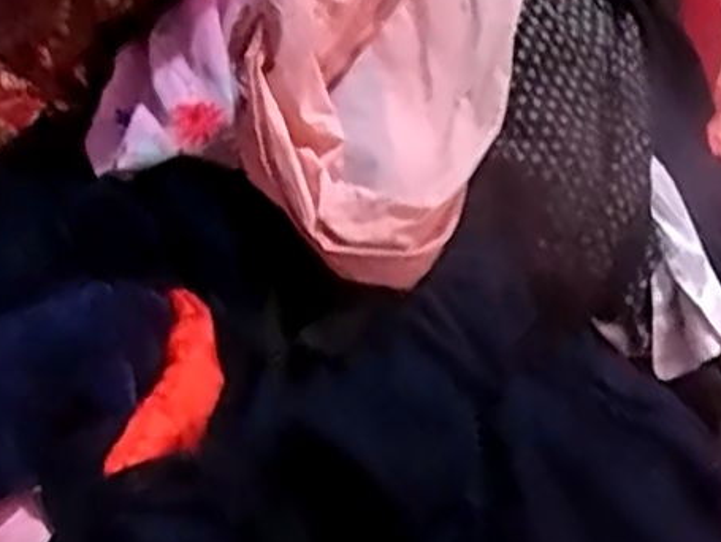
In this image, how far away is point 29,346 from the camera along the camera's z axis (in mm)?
859

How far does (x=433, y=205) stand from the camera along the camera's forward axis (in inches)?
28.49

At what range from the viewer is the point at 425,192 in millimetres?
735

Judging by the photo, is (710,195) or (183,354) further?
(710,195)

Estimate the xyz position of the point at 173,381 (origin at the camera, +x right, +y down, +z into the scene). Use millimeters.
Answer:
(-123, 73, 727)

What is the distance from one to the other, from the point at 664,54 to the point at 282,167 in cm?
34.5

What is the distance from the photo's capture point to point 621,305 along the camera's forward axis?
2.657 ft

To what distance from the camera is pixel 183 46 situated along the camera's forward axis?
86.5 centimetres

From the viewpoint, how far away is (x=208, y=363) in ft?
2.504

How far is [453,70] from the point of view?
2.640ft

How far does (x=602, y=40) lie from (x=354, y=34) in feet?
0.639

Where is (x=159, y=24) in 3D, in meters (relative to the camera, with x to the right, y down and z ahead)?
(-0.156, -0.192, 0.844)

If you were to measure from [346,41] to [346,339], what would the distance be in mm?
232

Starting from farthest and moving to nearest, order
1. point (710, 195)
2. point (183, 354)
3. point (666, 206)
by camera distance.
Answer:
1. point (710, 195)
2. point (666, 206)
3. point (183, 354)

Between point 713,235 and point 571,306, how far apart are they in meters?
0.227

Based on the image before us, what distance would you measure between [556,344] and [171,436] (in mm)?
284

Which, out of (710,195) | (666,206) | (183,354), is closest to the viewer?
(183,354)

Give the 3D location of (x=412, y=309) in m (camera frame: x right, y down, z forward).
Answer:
(0.038, 0.028, 0.772)

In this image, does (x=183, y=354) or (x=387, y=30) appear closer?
(x=183, y=354)

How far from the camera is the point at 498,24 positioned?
0.816m

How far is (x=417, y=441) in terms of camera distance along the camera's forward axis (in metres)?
0.770

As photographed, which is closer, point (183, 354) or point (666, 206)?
point (183, 354)

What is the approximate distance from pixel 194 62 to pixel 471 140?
0.769 feet
